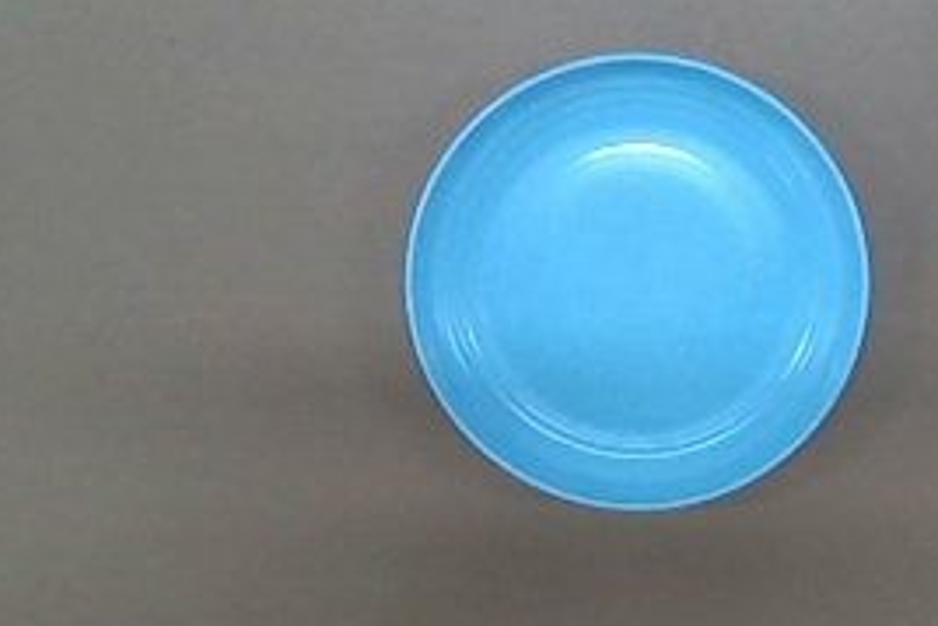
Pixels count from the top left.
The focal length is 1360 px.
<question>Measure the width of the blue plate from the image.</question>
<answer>~19.8 centimeters</answer>
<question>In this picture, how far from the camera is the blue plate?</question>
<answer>~60.0 centimeters</answer>
